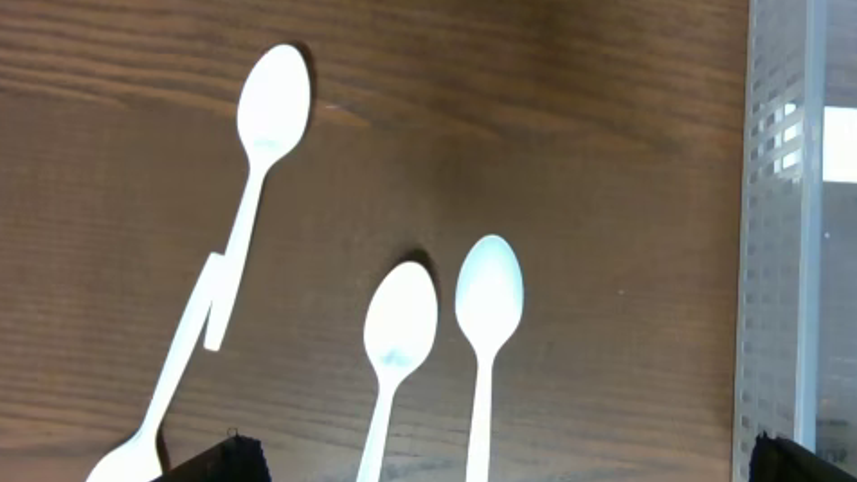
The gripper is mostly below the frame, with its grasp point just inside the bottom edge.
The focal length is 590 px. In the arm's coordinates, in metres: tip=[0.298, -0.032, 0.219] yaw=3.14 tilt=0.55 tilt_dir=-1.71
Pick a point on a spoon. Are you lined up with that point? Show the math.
Spoon: at (488, 292)
Going straight down, the gripper lands at: (464, 361)
Offset right in the picture ≈ 0.013 m
Offset up in the picture ≈ 0.039 m
Picture right, in the arm's axes = (cos(yaw), sin(yaw)) = (cos(3.14), sin(3.14)) = (-1.000, 0.002)
Picture up, in the arm's axes = (-sin(yaw), cos(yaw)) = (-0.002, -1.000)
Move = offset right × picture right + offset up × picture up = 0.013 × (-1.000, 0.002) + 0.039 × (-0.002, -1.000) = (-0.013, -0.039) m
New position = tip + move = (0.298, -0.032) + (-0.013, -0.039) = (0.285, -0.071) m
Distance to move = √((-0.013)² + (-0.039)²) = 0.041 m
Lined up (within 0.02 m)? 0.041 ≥ 0.02, so no
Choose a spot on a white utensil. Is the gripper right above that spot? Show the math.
White utensil: at (404, 304)
Going straight down, the gripper lands at: (464, 361)
Offset right in the picture ≈ -0.033 m
Offset up in the picture ≈ 0.031 m
Picture right, in the arm's axes = (cos(yaw), sin(yaw)) = (cos(3.14), sin(3.14)) = (-1.000, 0.002)
Picture up, in the arm's axes = (-sin(yaw), cos(yaw)) = (-0.002, -1.000)
Move = offset right × picture right + offset up × picture up = -0.033 × (-1.000, 0.002) + 0.031 × (-0.002, -1.000) = (0.033, -0.031) m
New position = tip + move = (0.298, -0.032) + (0.033, -0.031) = (0.331, -0.063) m
Distance to move = √(0.033² + (-0.031)²) = 0.045 m
Lined up (within 0.02 m)? 0.045 ≥ 0.02, so no
